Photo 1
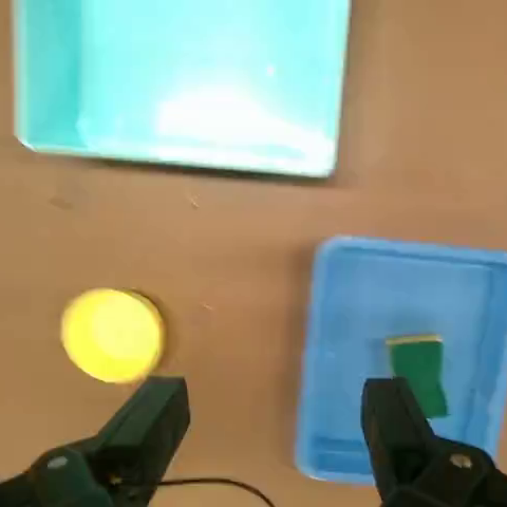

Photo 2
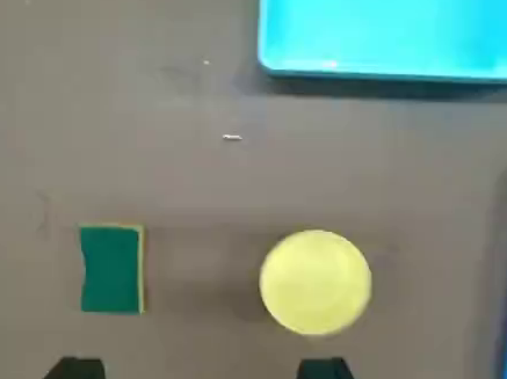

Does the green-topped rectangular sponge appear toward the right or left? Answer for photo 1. right
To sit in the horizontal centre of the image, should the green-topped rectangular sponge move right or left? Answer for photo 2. right
